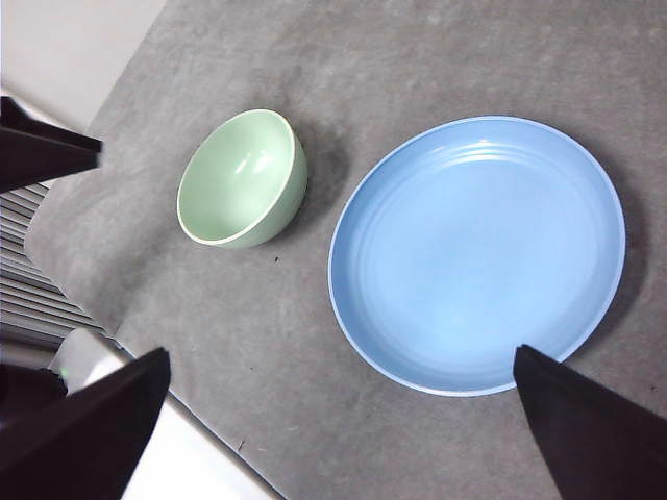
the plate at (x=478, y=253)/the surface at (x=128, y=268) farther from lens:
the surface at (x=128, y=268)
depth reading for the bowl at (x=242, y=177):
0.486 metres
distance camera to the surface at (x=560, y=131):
0.308 metres
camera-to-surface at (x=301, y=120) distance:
0.482 metres
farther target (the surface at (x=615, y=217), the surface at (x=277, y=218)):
the surface at (x=277, y=218)
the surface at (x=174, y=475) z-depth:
0.399 metres
